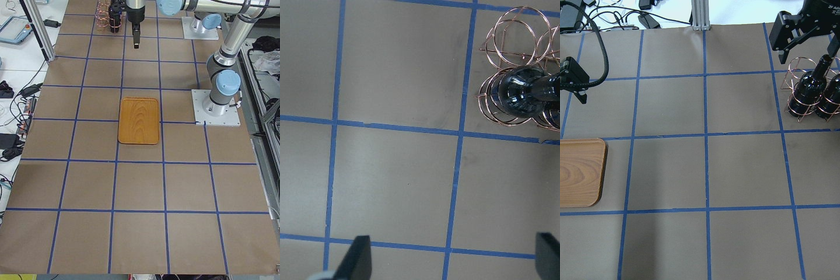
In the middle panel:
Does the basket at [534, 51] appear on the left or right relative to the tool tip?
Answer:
right
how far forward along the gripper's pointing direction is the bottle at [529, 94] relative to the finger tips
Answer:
about 17.4 cm
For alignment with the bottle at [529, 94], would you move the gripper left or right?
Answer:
right
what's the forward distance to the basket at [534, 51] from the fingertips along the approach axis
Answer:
about 32.8 cm
